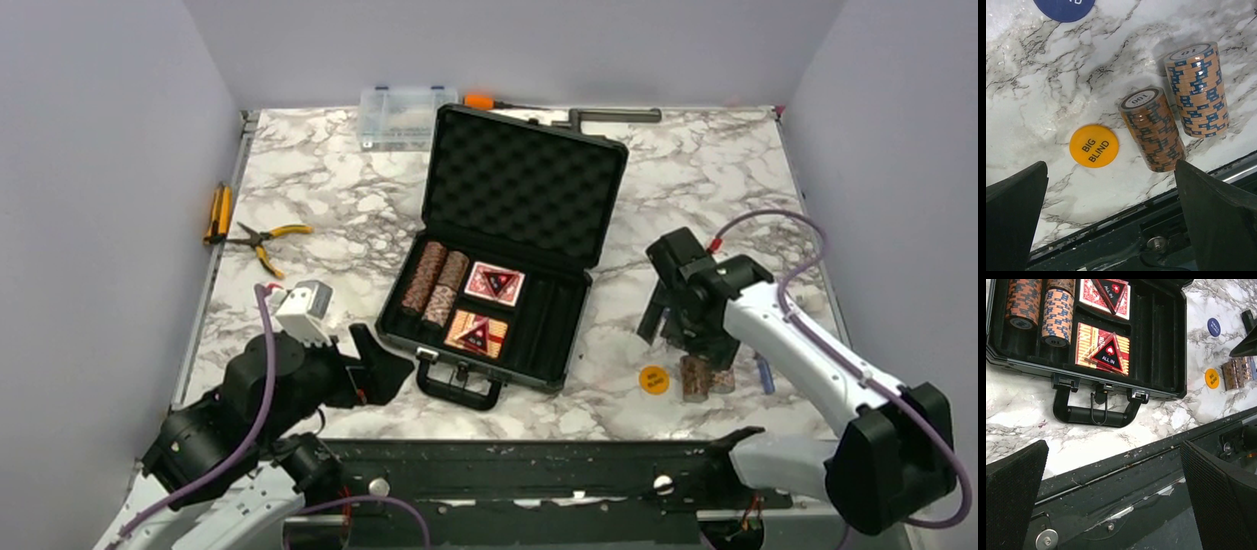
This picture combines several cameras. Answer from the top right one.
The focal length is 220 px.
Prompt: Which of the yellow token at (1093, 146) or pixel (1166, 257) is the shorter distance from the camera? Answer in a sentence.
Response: Of the yellow token at (1093, 146) and pixel (1166, 257), the one in front from the camera's view is the yellow token at (1093, 146).

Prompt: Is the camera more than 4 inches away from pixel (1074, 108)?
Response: Yep

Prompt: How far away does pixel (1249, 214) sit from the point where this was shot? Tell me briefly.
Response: The z-distance from the camera to pixel (1249, 214) is 2.5 inches.

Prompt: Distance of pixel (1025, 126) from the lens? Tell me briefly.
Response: The photo places pixel (1025, 126) at a depth of 8.1 inches.

